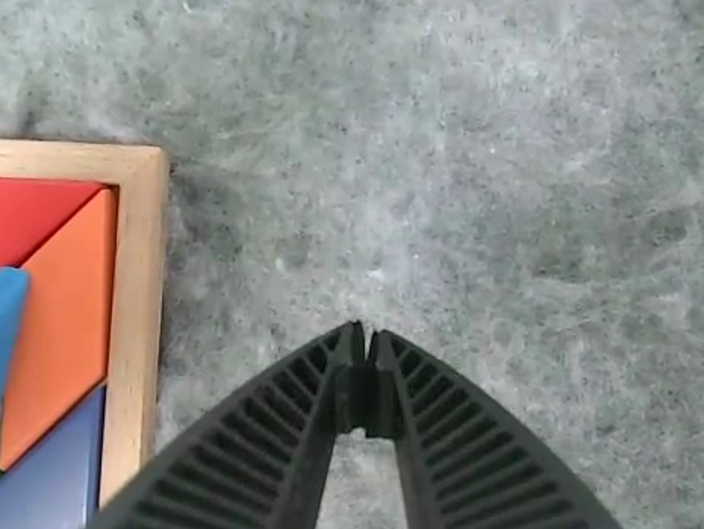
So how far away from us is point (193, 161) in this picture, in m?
Looks like 0.194 meters.

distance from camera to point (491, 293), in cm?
It's 18.8 centimeters away.

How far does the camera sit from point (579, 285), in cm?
The depth is 18.6 centimeters.

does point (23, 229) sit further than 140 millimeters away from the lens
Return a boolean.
True

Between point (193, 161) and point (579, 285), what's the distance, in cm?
About 11.3 centimeters.

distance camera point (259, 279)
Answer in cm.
Estimated at 19.3 centimeters.

